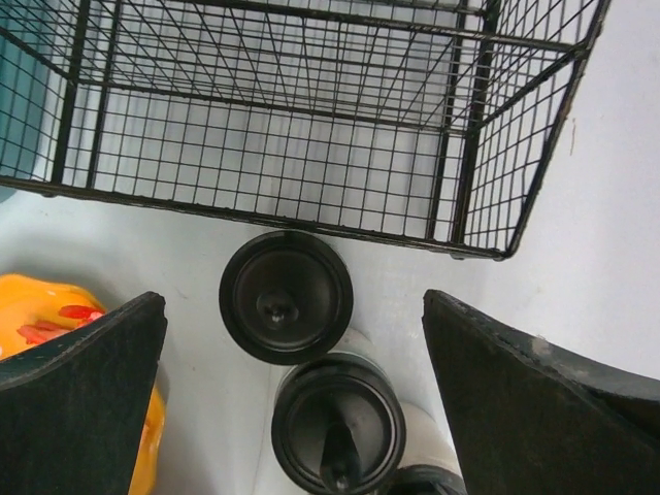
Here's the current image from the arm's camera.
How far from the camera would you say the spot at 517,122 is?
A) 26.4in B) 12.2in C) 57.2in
B)
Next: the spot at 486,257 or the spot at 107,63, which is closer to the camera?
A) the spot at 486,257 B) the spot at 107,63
A)
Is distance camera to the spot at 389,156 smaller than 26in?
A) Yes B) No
A)
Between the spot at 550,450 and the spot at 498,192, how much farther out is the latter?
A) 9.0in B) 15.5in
A)
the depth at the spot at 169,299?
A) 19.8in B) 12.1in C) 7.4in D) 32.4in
B)
